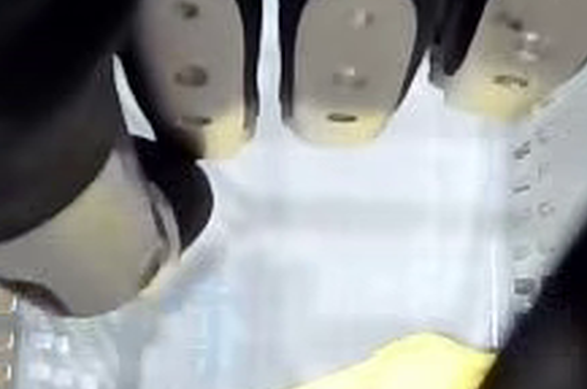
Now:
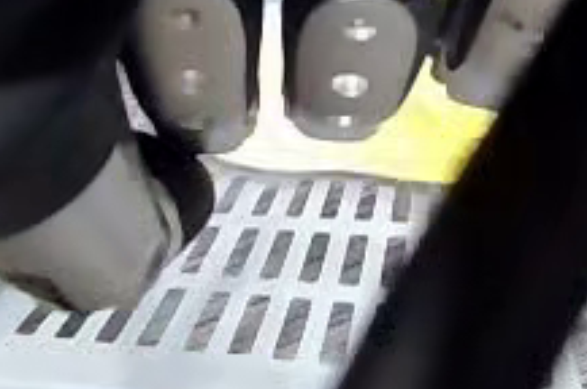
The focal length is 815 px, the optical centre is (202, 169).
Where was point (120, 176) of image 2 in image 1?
on the gripper
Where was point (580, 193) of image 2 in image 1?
on the gripper
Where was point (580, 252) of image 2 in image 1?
on the gripper
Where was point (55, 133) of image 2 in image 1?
on the gripper
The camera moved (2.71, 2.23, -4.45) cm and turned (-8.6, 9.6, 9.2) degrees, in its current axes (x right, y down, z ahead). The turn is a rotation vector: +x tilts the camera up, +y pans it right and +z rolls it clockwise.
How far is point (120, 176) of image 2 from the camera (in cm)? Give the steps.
Match in image 1: it moves with the camera, so can't triangulate
Estimated depth ≈ 8.7 cm
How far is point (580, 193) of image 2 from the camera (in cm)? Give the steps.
Match in image 1: it moves with the camera, so can't triangulate
Estimated depth ≈ 5.2 cm
